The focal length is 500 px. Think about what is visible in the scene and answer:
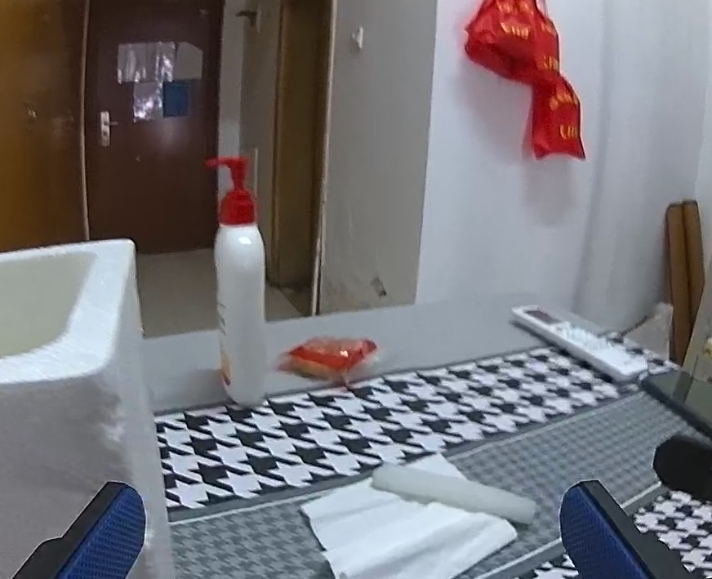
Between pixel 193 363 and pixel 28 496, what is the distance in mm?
352

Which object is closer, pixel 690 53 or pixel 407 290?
pixel 407 290

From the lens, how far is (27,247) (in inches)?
62.36

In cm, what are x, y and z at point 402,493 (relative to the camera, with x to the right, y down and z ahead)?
(3.0, 13.1, 30.4)

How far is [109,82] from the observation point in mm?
3165

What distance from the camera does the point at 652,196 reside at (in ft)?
6.330

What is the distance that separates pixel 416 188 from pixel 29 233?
1.436m

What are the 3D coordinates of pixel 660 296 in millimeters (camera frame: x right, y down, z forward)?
(1506, 5, 2169)

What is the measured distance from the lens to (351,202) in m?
1.948

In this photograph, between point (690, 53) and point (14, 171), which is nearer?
point (14, 171)

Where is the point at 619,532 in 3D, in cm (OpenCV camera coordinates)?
(5.1, 4.5, 7.9)

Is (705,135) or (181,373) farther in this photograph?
(705,135)

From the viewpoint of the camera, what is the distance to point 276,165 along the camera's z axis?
9.181ft

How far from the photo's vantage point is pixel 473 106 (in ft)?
4.724

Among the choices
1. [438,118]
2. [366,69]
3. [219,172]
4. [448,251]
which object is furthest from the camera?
[219,172]

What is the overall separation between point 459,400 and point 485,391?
3.3 centimetres

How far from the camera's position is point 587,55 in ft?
5.113

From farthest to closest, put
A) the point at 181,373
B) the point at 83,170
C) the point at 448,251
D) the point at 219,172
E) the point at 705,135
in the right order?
the point at 219,172 → the point at 83,170 → the point at 705,135 → the point at 448,251 → the point at 181,373

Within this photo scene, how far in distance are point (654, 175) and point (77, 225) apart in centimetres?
334.6

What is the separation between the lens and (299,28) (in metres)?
2.546

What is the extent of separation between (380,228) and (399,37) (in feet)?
2.184

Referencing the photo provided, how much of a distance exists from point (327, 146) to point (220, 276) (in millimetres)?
1858

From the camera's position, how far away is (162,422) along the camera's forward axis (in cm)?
36.9
